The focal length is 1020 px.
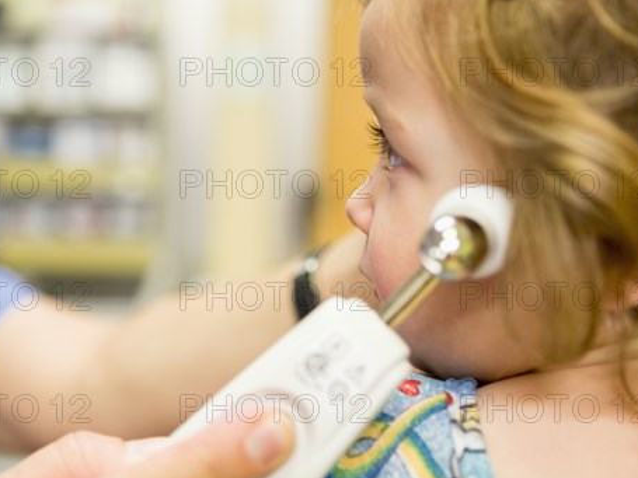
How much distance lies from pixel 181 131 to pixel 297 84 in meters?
0.27

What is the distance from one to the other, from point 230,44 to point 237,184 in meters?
0.38

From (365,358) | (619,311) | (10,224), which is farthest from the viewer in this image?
(10,224)

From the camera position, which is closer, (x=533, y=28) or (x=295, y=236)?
(x=533, y=28)

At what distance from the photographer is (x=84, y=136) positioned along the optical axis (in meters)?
2.10

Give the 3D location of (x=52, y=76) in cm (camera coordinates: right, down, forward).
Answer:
(-55, -34, 209)

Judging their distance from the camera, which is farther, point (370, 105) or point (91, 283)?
point (91, 283)

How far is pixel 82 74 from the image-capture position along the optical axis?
6.79 feet

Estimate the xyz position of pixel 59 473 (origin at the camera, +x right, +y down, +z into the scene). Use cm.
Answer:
(-12, 11, 48)

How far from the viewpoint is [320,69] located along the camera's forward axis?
7.04 feet

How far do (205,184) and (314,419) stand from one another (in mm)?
1793

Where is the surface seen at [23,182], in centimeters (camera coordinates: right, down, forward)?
(-60, -11, 208)

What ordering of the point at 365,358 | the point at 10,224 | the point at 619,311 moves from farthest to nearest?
the point at 10,224, the point at 619,311, the point at 365,358

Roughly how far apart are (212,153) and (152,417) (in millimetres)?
1438

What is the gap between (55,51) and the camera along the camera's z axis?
2.07m

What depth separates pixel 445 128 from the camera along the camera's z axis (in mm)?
470

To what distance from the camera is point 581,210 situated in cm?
44

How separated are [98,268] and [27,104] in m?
0.37

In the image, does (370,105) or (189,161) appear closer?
(370,105)

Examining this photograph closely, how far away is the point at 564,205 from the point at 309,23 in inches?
71.0

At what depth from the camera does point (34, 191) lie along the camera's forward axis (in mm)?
2105

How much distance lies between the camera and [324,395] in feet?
1.32

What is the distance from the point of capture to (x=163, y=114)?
217 cm
